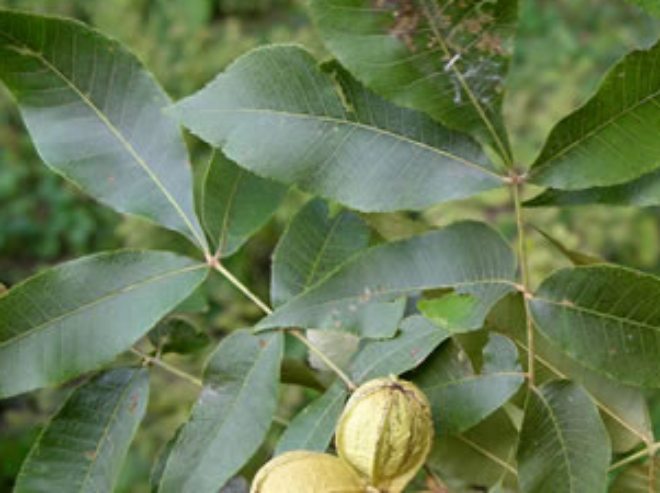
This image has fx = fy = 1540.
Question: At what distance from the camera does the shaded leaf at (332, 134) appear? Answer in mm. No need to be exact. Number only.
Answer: 411

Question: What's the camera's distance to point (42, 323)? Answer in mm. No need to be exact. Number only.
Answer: 428

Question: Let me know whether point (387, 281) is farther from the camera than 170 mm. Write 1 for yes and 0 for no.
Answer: 1

